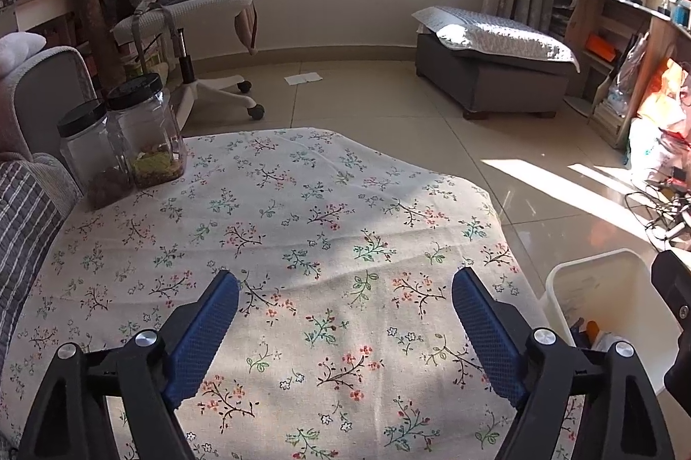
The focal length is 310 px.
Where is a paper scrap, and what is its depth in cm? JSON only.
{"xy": [294, 80], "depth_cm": 145.2}
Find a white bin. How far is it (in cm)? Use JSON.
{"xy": [606, 288], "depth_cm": 35.4}
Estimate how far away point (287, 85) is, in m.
1.396
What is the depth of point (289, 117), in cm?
115.2
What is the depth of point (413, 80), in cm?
144.9
